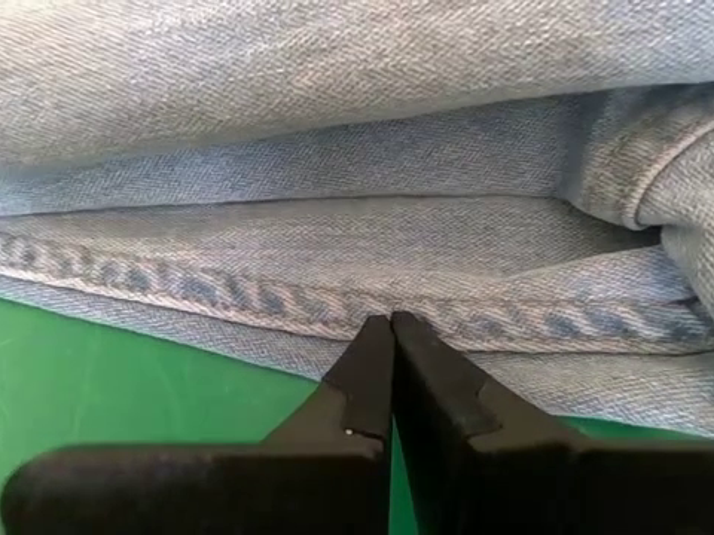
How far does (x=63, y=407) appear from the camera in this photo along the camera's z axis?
0.099m

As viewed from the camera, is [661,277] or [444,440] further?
[661,277]

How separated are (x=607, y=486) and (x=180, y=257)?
0.096 meters

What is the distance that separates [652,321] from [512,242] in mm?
31

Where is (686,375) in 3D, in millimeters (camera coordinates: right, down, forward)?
(64, 21, 95)

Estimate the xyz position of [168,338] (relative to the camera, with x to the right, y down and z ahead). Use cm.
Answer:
(-4.1, 1.6, 10.4)

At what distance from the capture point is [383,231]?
11.0 centimetres

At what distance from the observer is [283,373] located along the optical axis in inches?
3.99

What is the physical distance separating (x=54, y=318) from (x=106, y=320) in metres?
0.013

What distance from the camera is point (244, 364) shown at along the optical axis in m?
0.102

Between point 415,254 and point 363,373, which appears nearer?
point 363,373

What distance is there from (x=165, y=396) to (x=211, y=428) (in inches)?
0.49

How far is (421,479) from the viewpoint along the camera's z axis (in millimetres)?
84

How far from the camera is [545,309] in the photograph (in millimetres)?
98

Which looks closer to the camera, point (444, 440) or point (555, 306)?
point (444, 440)

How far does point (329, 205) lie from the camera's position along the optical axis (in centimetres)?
11.3

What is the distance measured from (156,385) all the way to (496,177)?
0.282 ft

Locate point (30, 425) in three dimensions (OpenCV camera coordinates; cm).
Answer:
(-6.8, 3.3, 9.7)

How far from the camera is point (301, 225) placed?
0.112m

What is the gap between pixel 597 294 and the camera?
0.327 feet
